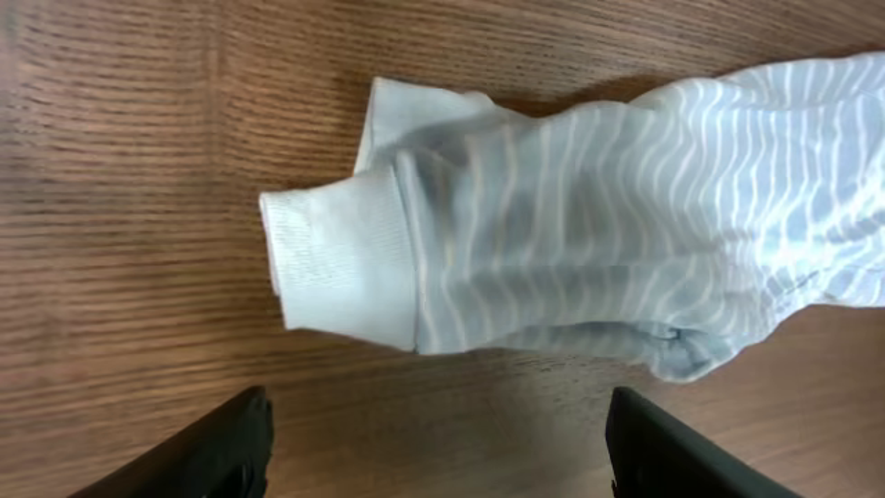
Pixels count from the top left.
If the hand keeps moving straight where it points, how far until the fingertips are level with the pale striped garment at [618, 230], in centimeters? Roughly 6.1 cm
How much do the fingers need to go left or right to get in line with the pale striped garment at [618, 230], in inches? 2.2 in right
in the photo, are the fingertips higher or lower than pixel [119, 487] Higher
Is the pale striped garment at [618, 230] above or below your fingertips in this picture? Above
